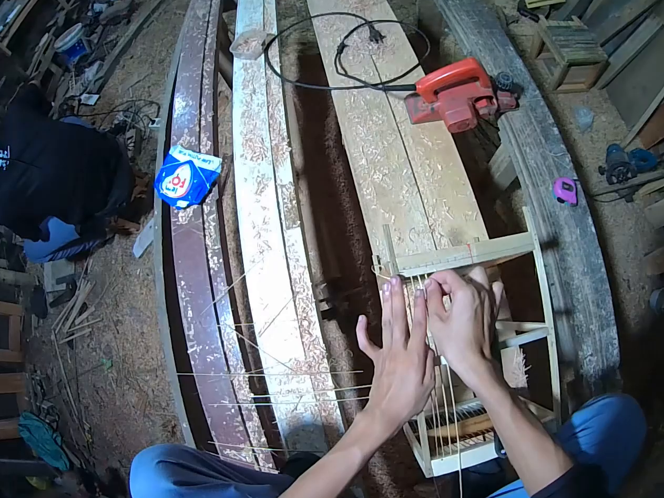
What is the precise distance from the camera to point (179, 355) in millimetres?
659

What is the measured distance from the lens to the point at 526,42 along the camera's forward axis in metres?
1.205

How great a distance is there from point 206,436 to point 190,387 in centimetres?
11.8

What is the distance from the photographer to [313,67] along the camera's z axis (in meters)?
1.289

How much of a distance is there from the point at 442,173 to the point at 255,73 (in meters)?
0.552

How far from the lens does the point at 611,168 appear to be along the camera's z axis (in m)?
0.997

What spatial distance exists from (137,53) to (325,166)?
6.407ft

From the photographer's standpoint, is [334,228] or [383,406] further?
[334,228]

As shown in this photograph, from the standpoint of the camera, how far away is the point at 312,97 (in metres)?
1.151

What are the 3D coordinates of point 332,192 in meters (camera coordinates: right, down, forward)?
(0.000, -0.188, 1.060)

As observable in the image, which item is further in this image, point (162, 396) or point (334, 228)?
point (162, 396)

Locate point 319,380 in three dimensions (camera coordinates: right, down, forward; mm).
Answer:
(-30, 256, 594)

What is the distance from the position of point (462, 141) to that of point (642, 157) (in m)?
0.935

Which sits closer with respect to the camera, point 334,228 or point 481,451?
point 481,451

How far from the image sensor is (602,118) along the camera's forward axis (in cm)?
106.0

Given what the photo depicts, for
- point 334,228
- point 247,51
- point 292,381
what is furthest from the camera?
point 334,228

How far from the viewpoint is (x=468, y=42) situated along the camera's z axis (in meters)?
0.710

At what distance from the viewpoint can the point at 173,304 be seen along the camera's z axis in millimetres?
679

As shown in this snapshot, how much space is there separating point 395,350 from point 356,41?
0.768 metres

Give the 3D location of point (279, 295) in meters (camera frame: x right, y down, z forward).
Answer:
(-0.105, 0.091, 0.632)

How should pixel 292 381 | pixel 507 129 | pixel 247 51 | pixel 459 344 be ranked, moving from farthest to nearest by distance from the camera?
pixel 247 51 → pixel 507 129 → pixel 292 381 → pixel 459 344

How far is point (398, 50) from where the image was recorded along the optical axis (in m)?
0.729

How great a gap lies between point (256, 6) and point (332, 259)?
2.931ft
